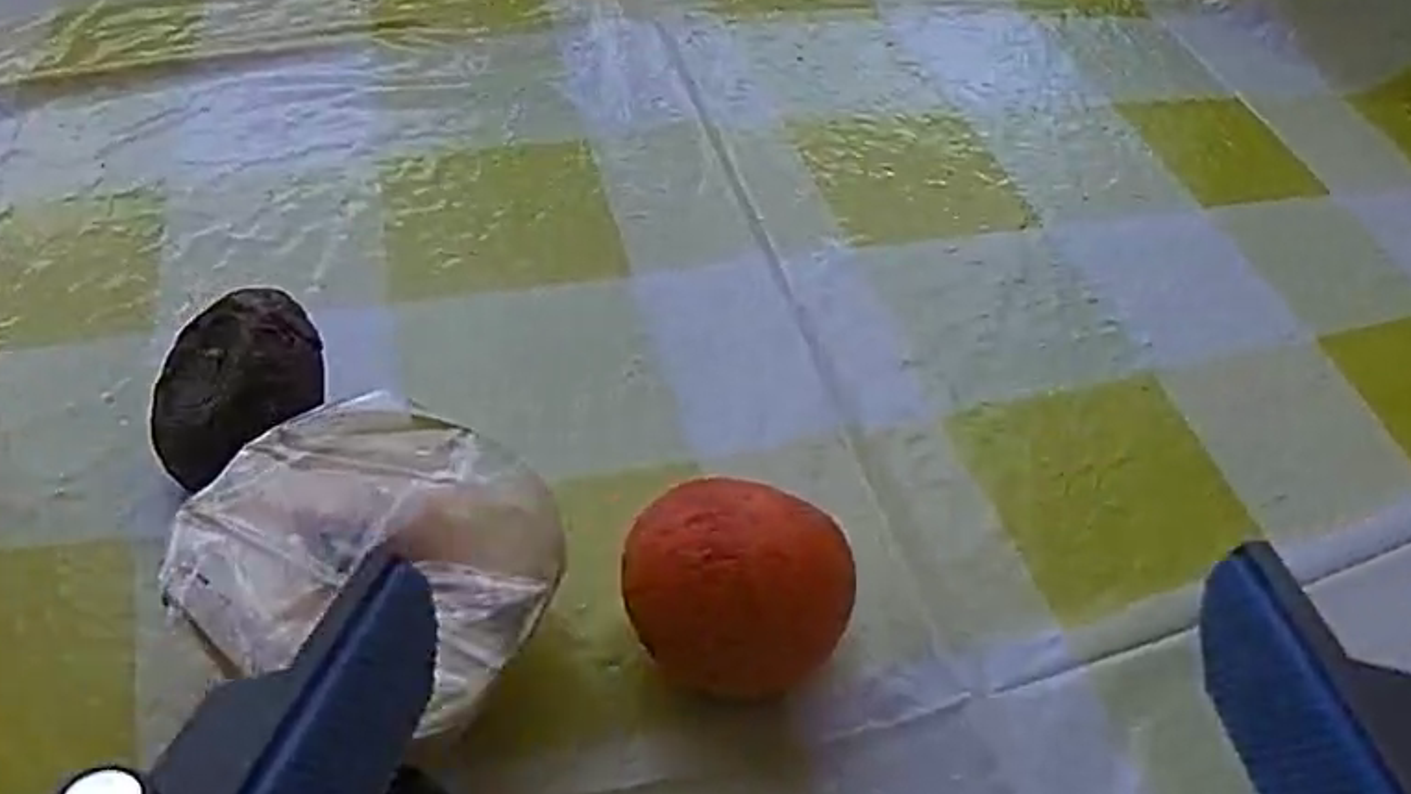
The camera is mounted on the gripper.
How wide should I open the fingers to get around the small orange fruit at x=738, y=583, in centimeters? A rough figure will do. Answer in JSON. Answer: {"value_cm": 4}
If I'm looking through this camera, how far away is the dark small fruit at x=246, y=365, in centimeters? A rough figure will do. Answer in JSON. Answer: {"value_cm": 19}
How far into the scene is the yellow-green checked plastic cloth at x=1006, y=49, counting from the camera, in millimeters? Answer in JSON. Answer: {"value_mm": 379}
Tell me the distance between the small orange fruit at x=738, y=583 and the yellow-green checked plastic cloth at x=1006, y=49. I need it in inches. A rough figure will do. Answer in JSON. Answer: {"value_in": 10}
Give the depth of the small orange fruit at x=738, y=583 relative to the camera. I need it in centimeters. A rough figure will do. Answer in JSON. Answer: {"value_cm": 17}
